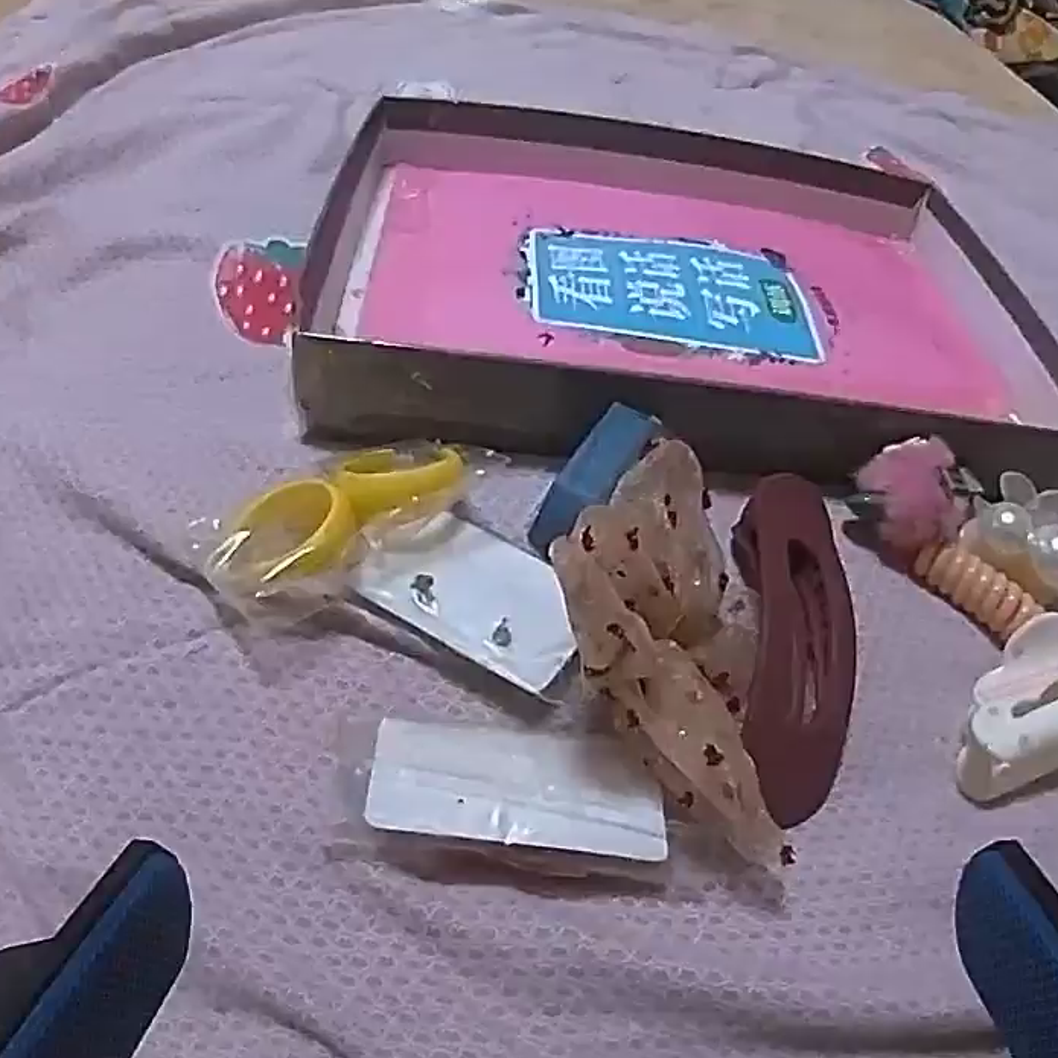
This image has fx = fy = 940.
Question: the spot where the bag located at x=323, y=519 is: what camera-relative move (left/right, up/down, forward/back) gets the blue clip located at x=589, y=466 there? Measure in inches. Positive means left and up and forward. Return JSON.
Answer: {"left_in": 2.9, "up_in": -0.6, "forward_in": -0.5}

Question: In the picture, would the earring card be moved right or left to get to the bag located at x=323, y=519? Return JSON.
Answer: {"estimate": "left"}

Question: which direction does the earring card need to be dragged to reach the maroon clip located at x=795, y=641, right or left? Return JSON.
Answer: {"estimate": "right"}

